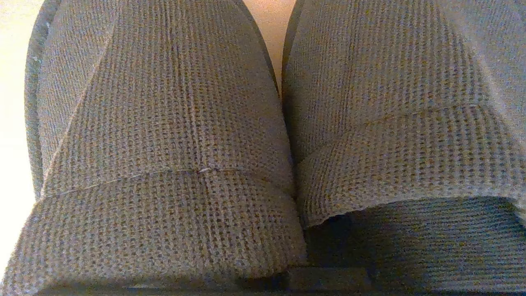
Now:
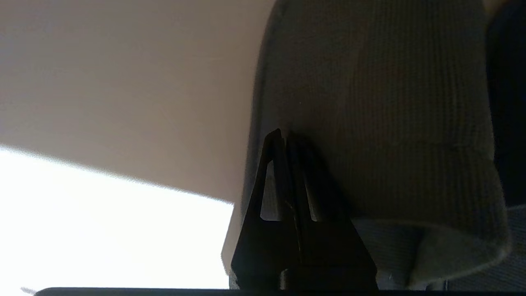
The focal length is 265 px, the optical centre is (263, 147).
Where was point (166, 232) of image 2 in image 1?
out of view
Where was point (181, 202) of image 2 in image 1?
out of view
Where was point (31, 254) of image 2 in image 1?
out of view
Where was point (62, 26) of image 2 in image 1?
out of view
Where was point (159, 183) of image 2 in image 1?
out of view
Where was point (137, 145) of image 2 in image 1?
out of view
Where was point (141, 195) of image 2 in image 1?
out of view
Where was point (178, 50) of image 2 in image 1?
out of view
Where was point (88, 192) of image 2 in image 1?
out of view
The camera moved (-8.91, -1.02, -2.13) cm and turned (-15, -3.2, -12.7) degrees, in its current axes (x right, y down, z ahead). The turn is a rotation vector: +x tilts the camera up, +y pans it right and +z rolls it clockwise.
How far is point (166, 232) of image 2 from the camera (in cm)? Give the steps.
Same point in image 1: out of view, so can't triangulate
Depth by eye ~ 14.8 cm
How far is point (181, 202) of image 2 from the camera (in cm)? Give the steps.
Same point in image 1: out of view, so can't triangulate
Depth by eye ~ 14.9 cm
